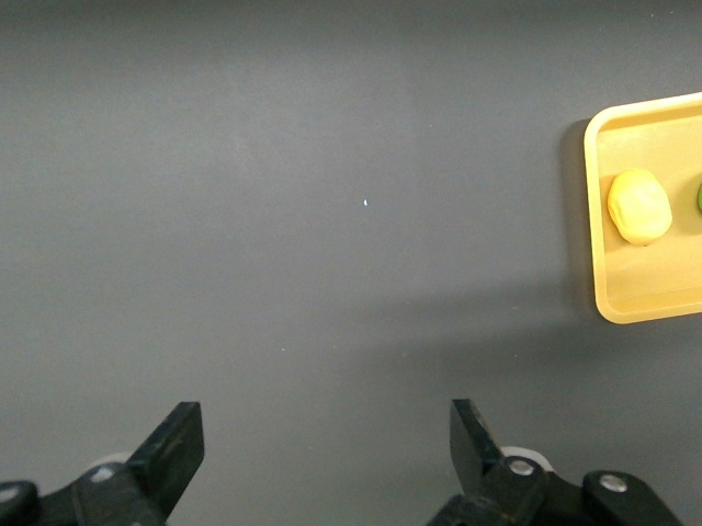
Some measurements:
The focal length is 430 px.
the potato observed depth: 47.0 centimetres.
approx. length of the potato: 8.4 centimetres.
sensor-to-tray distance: 54.0 centimetres.
